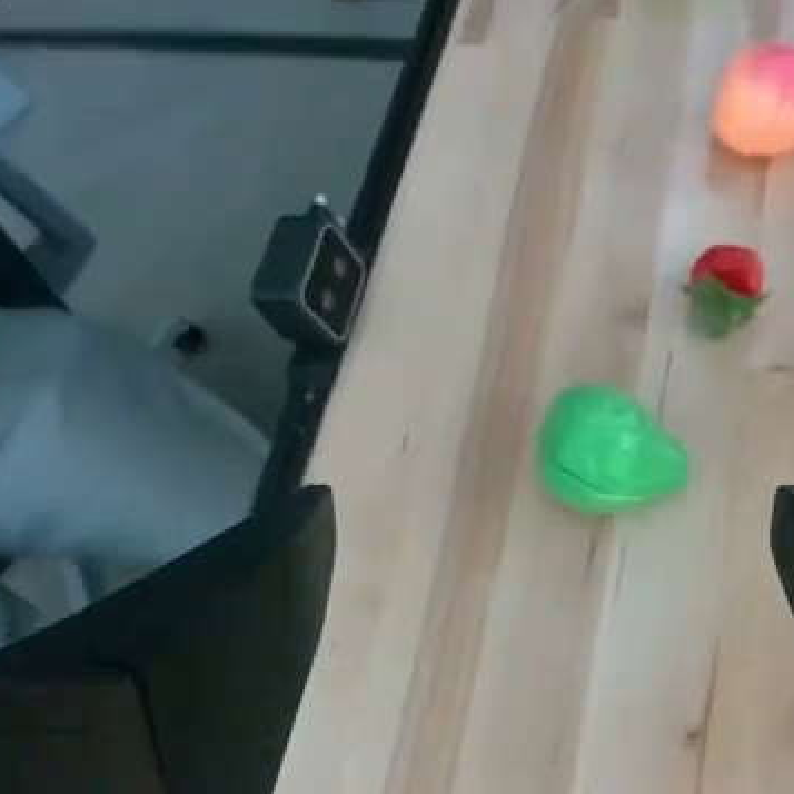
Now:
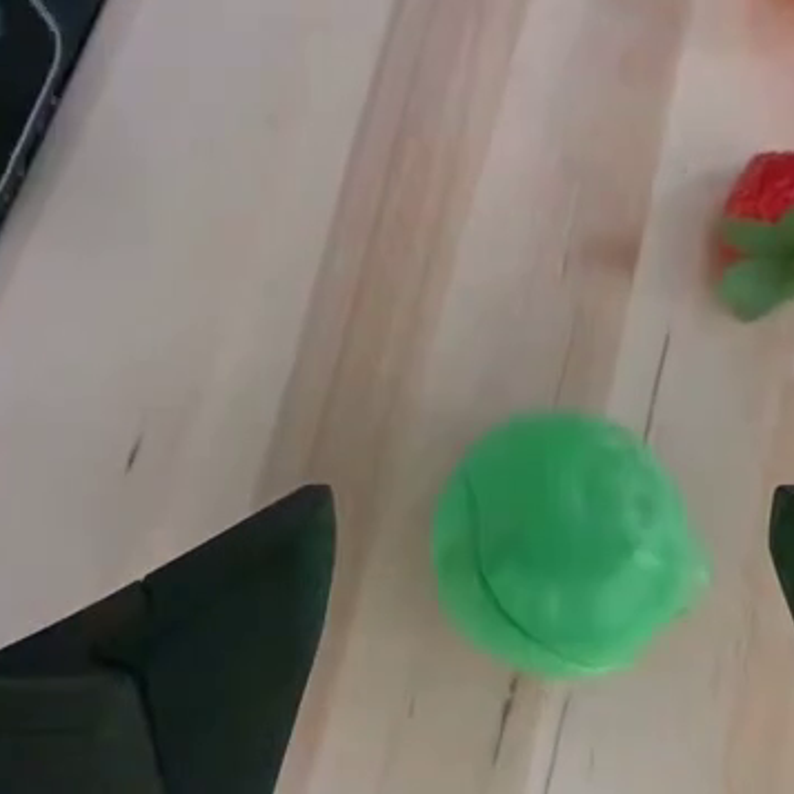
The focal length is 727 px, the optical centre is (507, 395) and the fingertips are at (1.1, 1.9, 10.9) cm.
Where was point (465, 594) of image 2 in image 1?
[550, 471]
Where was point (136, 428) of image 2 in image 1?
[404, 431]
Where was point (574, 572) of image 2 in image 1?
[598, 447]
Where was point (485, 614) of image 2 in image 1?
[560, 473]
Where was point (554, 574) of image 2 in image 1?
[589, 449]
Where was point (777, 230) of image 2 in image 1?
[704, 288]
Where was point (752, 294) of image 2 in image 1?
[714, 324]
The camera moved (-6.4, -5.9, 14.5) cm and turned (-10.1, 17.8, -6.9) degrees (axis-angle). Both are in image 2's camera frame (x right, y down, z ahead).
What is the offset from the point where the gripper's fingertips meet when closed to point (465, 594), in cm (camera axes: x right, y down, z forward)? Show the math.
Match in image 1: (550, 471)
Lens distortion: small
Without the rotation = (550, 471) rotated by (10.1, -17.8, 6.9) degrees = (318, 333)
Shift in y = 333 - 594 = -261 px
Pixels from centre = 333 - 395 = -62 px
Depth = (focal length * move down - pixels from centre * move ahead) / shift = (727 * (-5.9) - (-62) * 14.5) / (-261) = (-4289.3 - (-899)) / (-261) = -3390.3 / (-261) = 13.0 cm
Right of the camera = (x - centre x) * depth / focal length = (465 - 507) * 13.0 / 727 = -0.8 cm
Down from the camera = (y - centre y) * depth / focal length = (594 - 395) * 13.0 / 727 = 3.6 cm
Offset = (right, down, depth) - fingertips = (-0.8, 3.6, 13.0) - (1.1, 1.9, 10.9) = (-1.9, 1.7, 2.1) cm
Is that point where the fingertips would close? no
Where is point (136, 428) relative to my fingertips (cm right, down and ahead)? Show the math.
Match in image 1: (404, 431)
Lens distortion: small
Without the rotation = (404, 431) rotated by (10.1, -17.8, 6.9) degrees = (157, 270)
Shift in y = 270 - 428 = -158 px
Pixels from centre = 270 - 395 = -125 px
Depth = (focal length * move down - pixels from centre * move ahead) / shift = (727 * (-5.9) - (-125) * 14.5) / (-158) = (-4289.3 - (-1812.5)) / (-158) = -2476.8 / (-158) = 15.7 cm
Right of the camera = (x - centre x) * depth / focal length = (136 - 507) * 15.7 / 727 = -8.0 cm
Down from the camera = (y - centre y) * depth / focal length = (428 - 395) * 15.7 / 727 = 0.7 cm
Offset = (right, down, depth) - fingertips = (-8.0, 0.7, 15.7) - (1.1, 1.9, 10.9) = (-9.1, -1.2, 4.8) cm
Is that point where the fingertips would close? no
